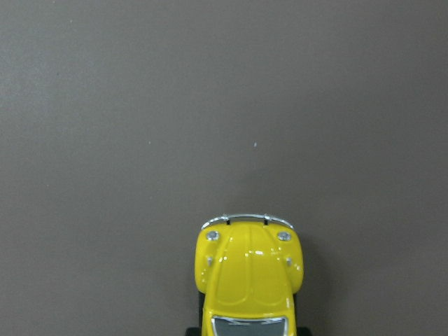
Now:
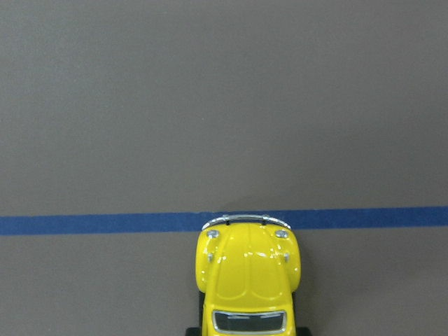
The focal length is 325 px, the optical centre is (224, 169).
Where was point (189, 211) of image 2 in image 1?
out of view
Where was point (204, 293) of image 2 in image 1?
moved
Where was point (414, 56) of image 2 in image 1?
[408, 228]
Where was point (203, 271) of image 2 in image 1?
moved
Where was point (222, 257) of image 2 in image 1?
moved
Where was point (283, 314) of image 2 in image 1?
moved
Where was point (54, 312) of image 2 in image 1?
out of view
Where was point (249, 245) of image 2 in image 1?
moved
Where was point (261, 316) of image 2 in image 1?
moved
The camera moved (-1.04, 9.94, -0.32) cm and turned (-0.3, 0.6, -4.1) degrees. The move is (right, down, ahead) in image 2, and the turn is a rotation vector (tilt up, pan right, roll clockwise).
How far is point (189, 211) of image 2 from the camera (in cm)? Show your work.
Same point in image 1: out of view, so can't triangulate
Depth by eye: about 17.1 cm
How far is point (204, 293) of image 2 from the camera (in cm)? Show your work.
Same point in image 1: it moved, so can't triangulate
Depth by eye: about 14.0 cm
